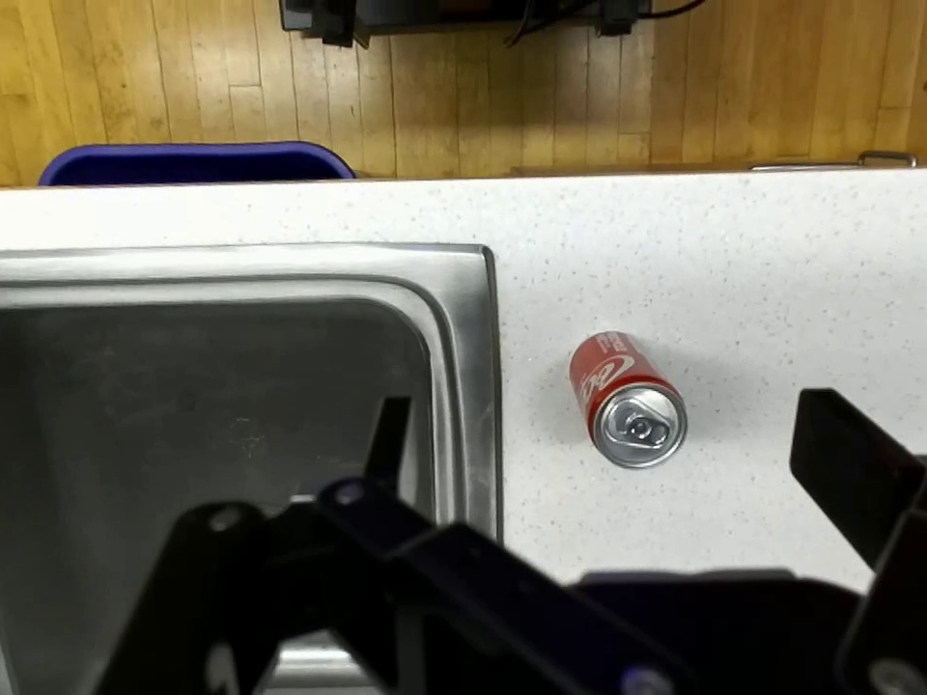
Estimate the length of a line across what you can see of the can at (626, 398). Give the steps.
True size: about 5.2 cm
Edges: (589, 431), (659, 372)
Size in pixels = sqrt((659 - 589)^2 + (431 - 372)^2) = 92 px
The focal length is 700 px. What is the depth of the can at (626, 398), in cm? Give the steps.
Depth = focal length * true size / size in pixels = 700 * 5.2 / 92 = 39.6 cm
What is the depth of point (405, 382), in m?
0.634
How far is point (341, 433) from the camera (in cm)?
65.1
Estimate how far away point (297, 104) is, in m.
1.290
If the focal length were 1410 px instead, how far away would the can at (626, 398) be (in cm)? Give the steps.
Depth = focal length * true size / size in pixels = 1410 * 5.2 / 92 = 79.7 cm
